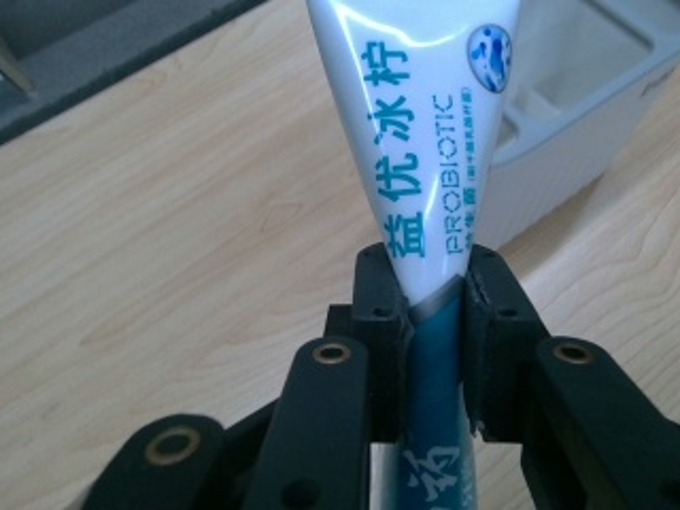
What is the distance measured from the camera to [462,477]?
0.090 meters

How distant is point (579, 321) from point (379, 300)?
0.704 ft

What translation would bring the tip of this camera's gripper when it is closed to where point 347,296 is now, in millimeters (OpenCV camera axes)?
(-14, 17, 164)

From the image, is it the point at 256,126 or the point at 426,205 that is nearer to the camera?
the point at 426,205

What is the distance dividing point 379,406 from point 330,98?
29.9cm

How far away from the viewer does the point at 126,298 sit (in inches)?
11.69

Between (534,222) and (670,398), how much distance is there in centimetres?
12.0

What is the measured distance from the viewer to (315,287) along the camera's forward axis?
0.925 feet

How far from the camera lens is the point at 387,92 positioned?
0.275 ft

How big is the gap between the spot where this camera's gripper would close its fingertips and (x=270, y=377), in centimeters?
17.3

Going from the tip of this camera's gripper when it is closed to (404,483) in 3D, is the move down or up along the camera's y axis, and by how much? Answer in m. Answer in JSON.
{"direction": "down", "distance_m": 0.038}

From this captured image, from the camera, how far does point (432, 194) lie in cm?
8.6

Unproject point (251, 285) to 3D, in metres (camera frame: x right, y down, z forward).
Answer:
(-0.053, 0.019, 0.289)

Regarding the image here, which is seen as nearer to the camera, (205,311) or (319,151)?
(205,311)

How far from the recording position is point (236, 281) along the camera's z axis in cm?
29.1

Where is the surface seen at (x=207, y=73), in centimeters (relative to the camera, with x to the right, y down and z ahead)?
(-10.3, -14.2, 37.0)

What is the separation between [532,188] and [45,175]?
1.084ft

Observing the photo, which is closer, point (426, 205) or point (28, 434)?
point (426, 205)

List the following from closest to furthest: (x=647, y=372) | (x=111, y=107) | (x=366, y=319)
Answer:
(x=366, y=319)
(x=647, y=372)
(x=111, y=107)

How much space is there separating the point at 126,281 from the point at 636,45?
308mm

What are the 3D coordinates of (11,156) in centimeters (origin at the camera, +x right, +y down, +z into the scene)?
(-24.0, -7.3, 35.8)

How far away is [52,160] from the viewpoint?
35.2 centimetres

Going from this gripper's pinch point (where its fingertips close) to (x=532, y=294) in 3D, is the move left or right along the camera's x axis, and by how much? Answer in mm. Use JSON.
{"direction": "right", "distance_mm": 93}

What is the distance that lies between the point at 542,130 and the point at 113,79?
1.311 m

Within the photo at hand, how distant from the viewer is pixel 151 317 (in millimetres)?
289

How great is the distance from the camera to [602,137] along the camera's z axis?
218 millimetres

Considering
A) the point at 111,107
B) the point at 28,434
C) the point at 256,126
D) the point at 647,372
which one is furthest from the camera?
the point at 111,107
